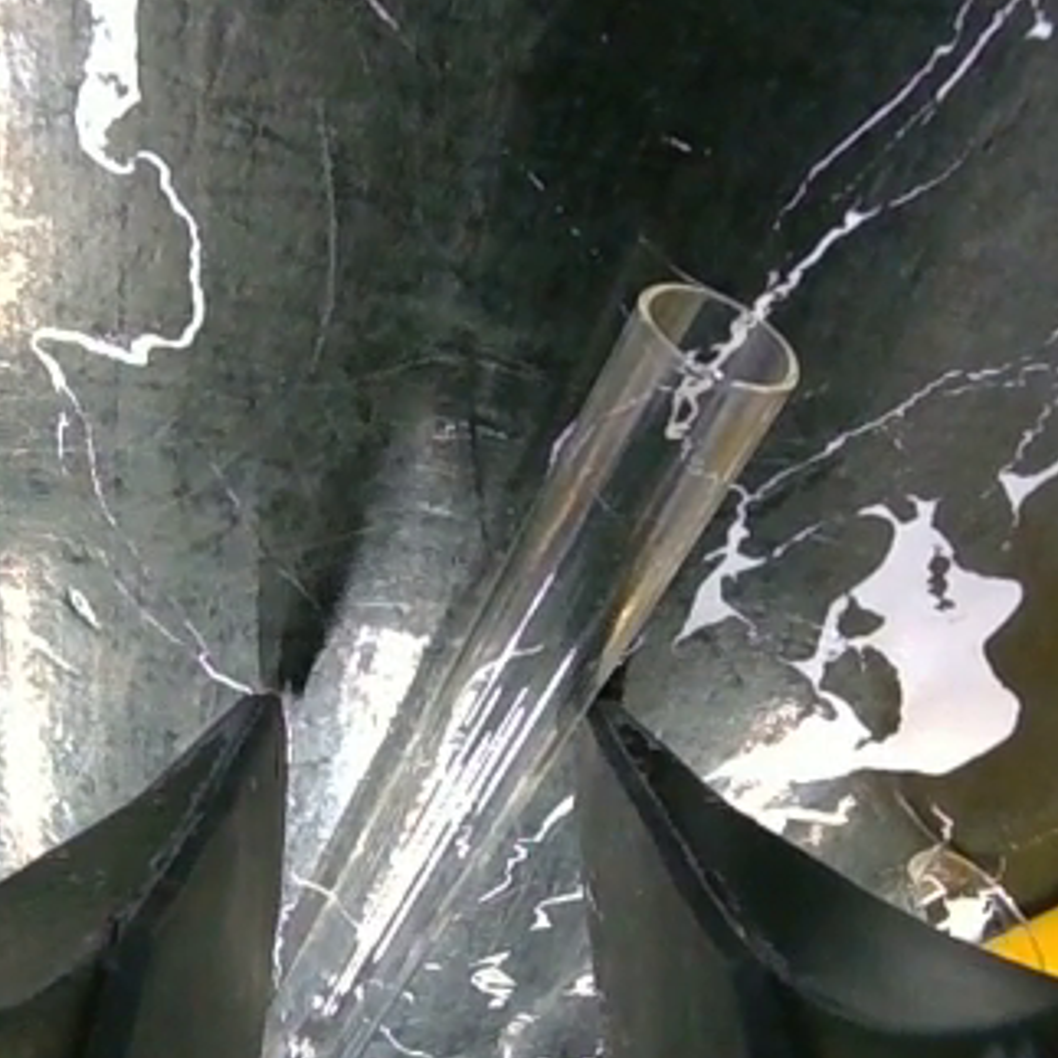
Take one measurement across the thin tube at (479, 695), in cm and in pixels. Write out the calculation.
Actual size ≈ 1.8 cm
Edges: (432, 668), (563, 744)
Apparent size = √((563 - 432)² + (744 - 668)²) = 151 px
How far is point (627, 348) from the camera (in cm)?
11.7
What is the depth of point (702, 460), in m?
0.122
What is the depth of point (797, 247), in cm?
11.1
